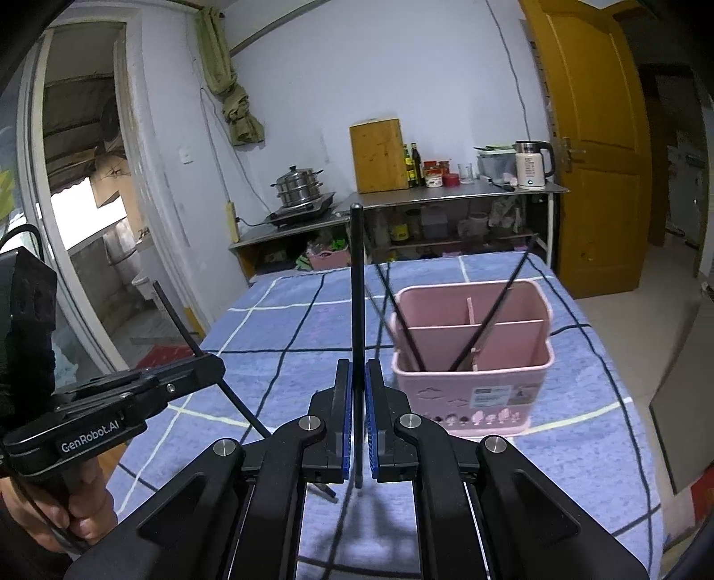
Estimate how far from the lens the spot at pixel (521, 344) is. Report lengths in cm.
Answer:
23cm
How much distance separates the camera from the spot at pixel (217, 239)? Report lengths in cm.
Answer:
135cm
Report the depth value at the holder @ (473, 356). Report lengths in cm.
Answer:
23cm
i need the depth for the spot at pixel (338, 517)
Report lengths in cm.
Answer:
21cm
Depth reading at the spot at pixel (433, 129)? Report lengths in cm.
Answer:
134cm
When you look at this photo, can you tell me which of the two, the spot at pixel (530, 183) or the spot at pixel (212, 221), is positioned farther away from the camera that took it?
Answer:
the spot at pixel (212, 221)
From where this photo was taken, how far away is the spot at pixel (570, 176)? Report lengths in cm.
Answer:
98cm
